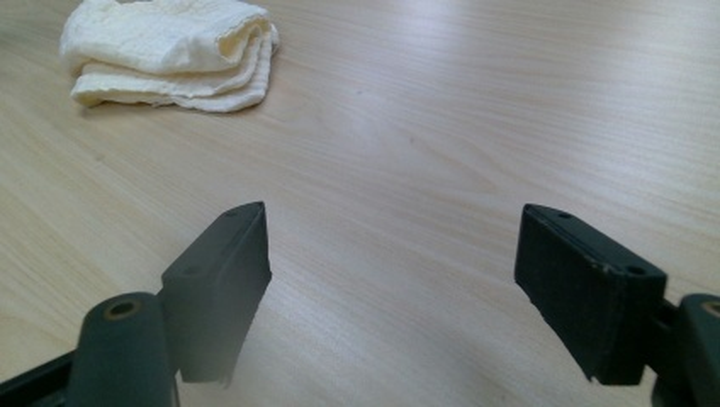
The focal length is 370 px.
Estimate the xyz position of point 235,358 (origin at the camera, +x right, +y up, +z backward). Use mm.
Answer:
(-26, -33, -78)

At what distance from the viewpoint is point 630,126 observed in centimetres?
19.9

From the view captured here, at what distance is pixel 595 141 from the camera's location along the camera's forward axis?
193 millimetres

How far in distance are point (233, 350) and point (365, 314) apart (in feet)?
0.226

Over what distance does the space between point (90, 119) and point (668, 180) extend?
331 mm

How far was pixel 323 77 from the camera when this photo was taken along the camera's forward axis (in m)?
0.258

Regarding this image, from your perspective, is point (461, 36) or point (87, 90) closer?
point (87, 90)

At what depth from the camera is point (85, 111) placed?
0.812 feet

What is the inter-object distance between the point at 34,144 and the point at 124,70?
72 mm

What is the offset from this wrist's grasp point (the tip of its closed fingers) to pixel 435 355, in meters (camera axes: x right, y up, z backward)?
(0.017, -0.046, -0.014)

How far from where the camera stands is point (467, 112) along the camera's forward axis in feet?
0.719

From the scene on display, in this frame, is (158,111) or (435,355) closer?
(435,355)

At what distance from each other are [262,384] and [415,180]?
0.368 feet

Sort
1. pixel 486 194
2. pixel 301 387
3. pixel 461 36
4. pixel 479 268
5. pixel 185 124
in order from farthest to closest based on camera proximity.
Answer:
pixel 461 36, pixel 185 124, pixel 486 194, pixel 479 268, pixel 301 387

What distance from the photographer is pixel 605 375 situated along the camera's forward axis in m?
0.071

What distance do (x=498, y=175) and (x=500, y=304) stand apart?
0.071m

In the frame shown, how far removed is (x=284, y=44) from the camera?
0.296 metres

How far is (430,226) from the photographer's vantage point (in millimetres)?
164

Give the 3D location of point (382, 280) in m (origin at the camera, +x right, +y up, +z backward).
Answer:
(0.009, -0.031, -0.147)

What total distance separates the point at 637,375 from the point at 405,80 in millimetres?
213

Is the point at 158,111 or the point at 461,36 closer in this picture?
the point at 158,111

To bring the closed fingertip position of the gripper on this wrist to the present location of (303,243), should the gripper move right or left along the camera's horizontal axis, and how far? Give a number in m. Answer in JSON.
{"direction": "left", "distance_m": 0.034}

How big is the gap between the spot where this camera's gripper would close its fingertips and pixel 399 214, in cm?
5.9

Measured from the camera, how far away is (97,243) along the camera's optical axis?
6.70 inches

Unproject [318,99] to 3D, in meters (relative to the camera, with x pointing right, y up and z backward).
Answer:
(-0.027, 0.068, -0.240)

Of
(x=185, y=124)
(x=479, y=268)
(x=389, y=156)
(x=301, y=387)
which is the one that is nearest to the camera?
(x=301, y=387)

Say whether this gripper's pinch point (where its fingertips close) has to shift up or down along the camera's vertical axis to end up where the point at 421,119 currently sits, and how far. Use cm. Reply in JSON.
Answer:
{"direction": "up", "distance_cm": 5.6}
